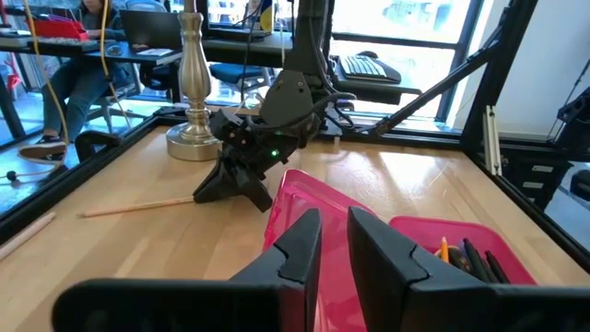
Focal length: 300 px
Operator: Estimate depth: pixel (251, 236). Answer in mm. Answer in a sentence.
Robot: It's roughly 395 mm from the lens.
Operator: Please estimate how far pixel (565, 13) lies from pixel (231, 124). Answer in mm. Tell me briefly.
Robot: 3199 mm or so.
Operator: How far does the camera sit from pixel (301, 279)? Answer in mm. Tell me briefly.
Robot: Depth: 59 mm.
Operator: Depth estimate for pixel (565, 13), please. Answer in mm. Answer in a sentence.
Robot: It's about 2365 mm away.
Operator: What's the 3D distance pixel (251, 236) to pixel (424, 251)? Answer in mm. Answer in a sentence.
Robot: I get 343 mm.
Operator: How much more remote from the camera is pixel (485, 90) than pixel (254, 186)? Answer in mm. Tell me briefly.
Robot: Just about 215 mm.
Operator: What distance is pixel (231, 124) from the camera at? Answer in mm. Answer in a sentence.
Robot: Its depth is about 398 mm.
